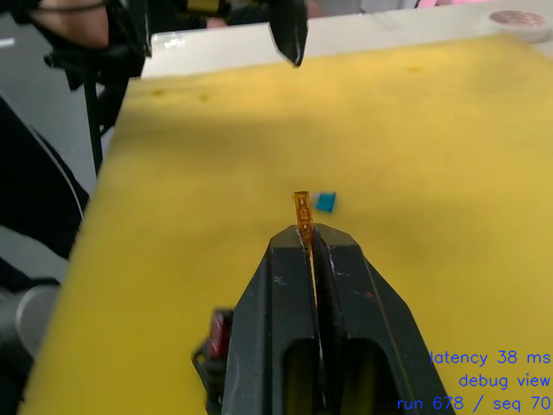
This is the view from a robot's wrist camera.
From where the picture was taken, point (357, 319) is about 0.060 meters away.
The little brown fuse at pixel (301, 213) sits 0.106 meters from the camera.
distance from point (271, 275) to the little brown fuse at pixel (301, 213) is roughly 0.040 meters
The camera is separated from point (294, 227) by 0.094 meters.
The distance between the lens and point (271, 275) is 0.069 meters.
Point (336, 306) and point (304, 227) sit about 0.034 meters from each other.
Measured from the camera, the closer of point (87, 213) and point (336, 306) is point (336, 306).
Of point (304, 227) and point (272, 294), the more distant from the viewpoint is point (304, 227).
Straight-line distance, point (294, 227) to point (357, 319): 0.038 meters.
